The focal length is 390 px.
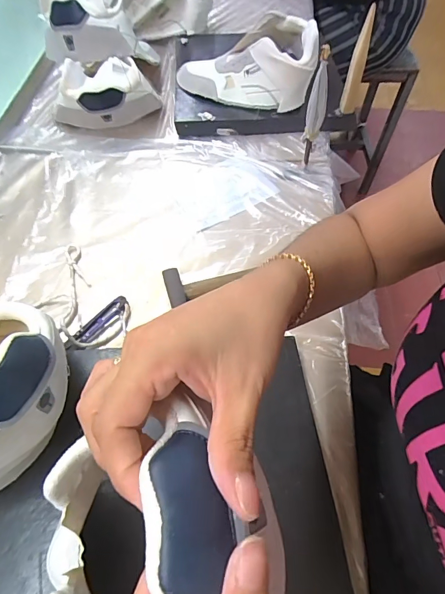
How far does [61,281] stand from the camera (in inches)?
19.31

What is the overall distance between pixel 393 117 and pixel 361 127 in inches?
8.49

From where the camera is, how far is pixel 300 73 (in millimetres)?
609

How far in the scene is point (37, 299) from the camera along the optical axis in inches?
18.98

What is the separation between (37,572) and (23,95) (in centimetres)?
74.0

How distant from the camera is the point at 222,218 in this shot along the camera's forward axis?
0.55 meters

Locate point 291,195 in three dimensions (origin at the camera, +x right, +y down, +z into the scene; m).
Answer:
(0.100, -0.148, 0.570)

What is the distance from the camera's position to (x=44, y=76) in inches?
27.55

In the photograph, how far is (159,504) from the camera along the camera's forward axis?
14.9 centimetres

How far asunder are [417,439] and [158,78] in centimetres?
72.2

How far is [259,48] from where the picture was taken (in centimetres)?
61.0

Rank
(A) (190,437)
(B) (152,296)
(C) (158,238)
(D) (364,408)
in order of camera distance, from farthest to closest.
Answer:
(C) (158,238) → (B) (152,296) → (D) (364,408) → (A) (190,437)

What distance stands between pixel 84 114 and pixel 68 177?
0.12 m

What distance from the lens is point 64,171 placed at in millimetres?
605

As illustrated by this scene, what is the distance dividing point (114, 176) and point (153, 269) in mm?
189

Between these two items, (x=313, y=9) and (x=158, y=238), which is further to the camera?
(x=313, y=9)

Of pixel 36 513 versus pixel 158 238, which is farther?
pixel 158 238

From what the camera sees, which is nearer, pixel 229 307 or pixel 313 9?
pixel 229 307

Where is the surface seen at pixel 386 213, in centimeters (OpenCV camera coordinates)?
(13.3, -6.7, 31.8)

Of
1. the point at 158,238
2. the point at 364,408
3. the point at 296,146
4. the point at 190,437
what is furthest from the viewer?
the point at 296,146

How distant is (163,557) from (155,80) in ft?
2.45

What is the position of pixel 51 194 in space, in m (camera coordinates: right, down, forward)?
(-0.255, -0.152, 0.585)

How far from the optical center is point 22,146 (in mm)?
631
